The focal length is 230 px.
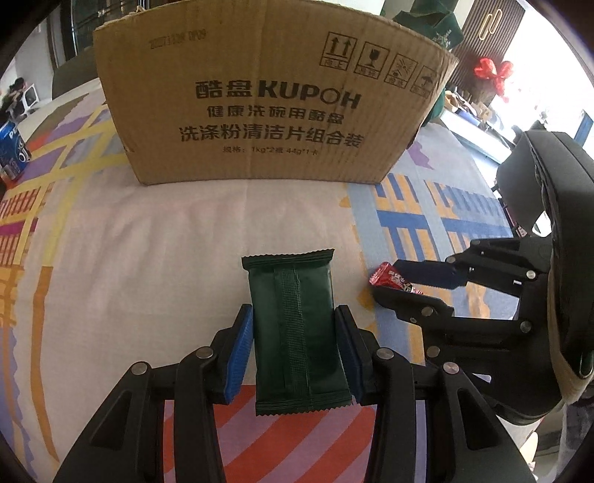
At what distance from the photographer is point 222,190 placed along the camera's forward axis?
177 millimetres

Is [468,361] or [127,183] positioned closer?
[468,361]

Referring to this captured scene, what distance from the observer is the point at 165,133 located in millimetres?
123

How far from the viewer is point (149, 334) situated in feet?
0.396

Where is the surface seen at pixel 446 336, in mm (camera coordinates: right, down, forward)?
(80, 44, 95)

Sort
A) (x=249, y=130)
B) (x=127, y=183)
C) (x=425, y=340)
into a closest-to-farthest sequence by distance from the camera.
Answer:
(x=425, y=340), (x=249, y=130), (x=127, y=183)

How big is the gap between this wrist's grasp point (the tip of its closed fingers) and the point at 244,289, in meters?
0.038

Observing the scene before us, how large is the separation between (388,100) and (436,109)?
26.0 cm

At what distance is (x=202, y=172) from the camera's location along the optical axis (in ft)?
0.552

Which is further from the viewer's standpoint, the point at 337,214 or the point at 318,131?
the point at 337,214

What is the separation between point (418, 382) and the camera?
67 mm

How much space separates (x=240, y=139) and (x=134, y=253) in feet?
0.376

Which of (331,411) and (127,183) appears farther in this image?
(127,183)

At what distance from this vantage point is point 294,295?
0.121m

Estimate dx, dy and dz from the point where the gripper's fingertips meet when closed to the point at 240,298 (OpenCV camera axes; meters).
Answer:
(-0.034, -0.005, 0.013)

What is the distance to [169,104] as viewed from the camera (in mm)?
104

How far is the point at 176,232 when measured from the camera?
0.509ft

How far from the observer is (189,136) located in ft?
0.432

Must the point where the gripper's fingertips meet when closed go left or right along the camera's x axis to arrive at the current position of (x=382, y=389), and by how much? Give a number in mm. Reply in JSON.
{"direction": "right", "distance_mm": 32}

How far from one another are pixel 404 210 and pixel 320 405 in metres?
0.185

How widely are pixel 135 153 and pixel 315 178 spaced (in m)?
0.153

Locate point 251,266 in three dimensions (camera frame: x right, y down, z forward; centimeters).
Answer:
(-2.4, 0.8, 12.6)

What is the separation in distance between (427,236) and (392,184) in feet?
0.214

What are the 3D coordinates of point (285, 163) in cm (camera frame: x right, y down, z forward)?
(-0.7, -7.1, 17.2)

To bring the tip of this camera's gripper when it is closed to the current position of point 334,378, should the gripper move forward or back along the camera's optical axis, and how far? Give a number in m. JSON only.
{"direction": "back", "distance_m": 0.023}

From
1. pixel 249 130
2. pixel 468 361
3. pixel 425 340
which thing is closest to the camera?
pixel 468 361

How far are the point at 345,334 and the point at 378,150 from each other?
0.471 ft
